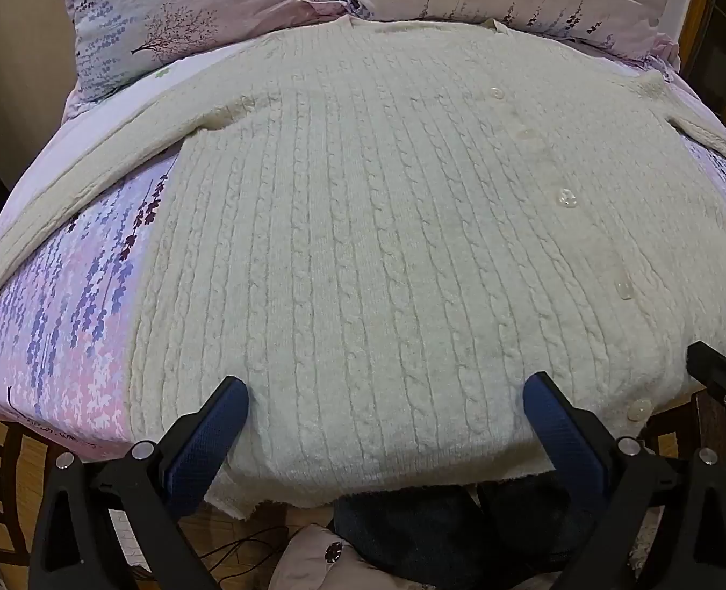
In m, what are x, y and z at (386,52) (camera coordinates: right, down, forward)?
(0.017, -0.221, 0.245)

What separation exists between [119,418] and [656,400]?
0.783ft

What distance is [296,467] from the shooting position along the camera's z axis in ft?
0.330

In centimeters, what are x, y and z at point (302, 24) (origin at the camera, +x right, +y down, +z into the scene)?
(-9.2, -37.0, 34.0)

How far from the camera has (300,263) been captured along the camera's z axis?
0.447ft

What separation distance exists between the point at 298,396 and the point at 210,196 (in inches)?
4.71

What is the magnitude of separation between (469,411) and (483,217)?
0.085 m

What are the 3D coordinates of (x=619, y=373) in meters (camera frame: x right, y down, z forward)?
(0.099, 0.032, 0.098)

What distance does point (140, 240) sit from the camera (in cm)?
16.1

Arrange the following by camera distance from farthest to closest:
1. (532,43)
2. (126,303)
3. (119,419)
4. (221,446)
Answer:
1. (532,43)
2. (126,303)
3. (119,419)
4. (221,446)

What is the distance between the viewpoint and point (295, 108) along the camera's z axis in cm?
19.2

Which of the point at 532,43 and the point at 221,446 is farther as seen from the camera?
the point at 532,43

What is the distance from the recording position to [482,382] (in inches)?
4.18

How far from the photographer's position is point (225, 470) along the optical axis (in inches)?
4.00

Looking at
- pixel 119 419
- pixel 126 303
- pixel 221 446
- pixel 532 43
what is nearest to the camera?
pixel 221 446

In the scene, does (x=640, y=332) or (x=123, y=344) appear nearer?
(x=640, y=332)

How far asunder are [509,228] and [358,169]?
8.0cm

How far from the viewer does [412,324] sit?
0.118m

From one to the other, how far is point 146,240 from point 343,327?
0.430 feet

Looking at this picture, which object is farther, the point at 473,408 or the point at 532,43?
the point at 532,43

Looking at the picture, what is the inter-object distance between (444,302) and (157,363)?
12.0 centimetres

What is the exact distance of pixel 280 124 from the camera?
0.188 metres

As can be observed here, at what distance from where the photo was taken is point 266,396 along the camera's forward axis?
0.111 metres
